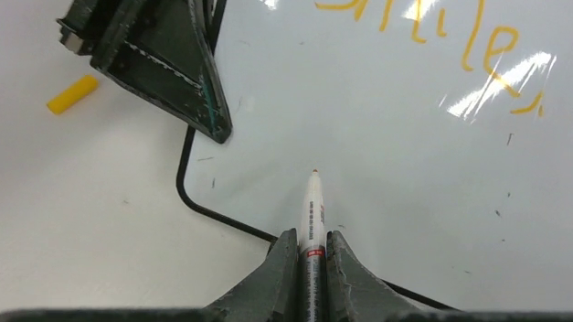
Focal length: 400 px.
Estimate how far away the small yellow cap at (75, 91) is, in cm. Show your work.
Physical size ~ 4.6 cm
Opposite edges: (50, 111), (95, 78)
Apparent size = sqrt((95 - 50)**2 + (111 - 78)**2) = 56 px
Distance from the camera = focal length * physical size / apparent size = 400 * 4.6 / 56 = 32.9 cm
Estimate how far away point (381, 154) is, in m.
0.252
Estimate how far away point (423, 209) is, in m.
0.260
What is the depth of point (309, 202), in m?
0.175
